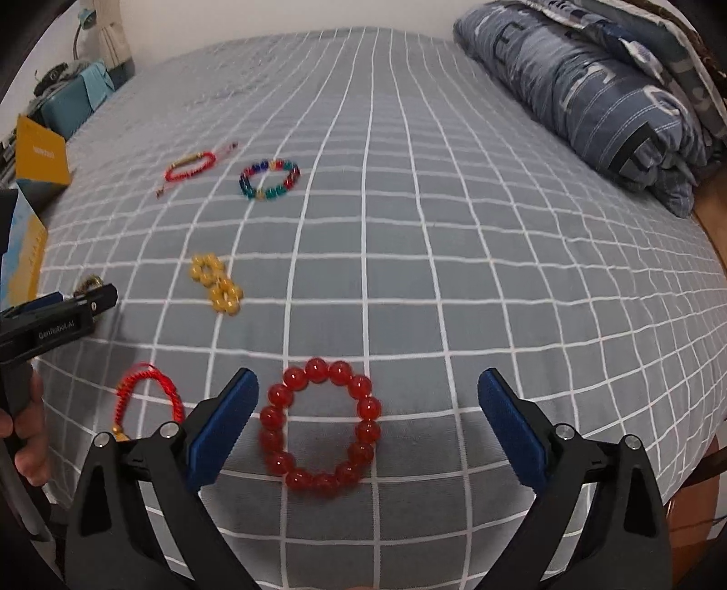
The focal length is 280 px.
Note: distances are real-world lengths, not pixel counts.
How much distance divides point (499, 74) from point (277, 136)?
26.89 inches

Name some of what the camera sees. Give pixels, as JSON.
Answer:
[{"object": "yellow bead bracelet", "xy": [216, 289]}, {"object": "red cord bracelet", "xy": [136, 387]}, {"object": "teal bag", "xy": [73, 97]}, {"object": "red bead bracelet", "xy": [363, 408]}, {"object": "multicolour bead bracelet", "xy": [270, 177]}]

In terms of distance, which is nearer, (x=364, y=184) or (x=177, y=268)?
(x=177, y=268)

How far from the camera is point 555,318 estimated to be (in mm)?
182

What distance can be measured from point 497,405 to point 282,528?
0.123m

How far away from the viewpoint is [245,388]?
96 millimetres

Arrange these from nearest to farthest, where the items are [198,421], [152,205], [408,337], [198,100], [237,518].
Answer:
[198,421], [237,518], [408,337], [152,205], [198,100]

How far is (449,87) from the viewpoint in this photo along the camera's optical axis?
49.2 centimetres

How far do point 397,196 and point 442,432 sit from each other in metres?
0.190

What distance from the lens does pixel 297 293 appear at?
178mm

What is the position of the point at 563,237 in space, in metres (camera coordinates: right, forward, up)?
(0.191, 0.227, 0.059)

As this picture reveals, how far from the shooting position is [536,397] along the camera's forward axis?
0.497ft

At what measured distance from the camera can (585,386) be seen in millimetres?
155

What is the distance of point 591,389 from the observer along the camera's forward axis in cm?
15.3

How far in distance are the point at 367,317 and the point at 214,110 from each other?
0.504 m

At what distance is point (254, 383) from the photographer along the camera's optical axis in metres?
0.105

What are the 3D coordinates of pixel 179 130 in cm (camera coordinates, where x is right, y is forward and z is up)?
(-32.8, 33.1, 28.4)

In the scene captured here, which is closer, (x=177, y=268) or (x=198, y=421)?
(x=198, y=421)
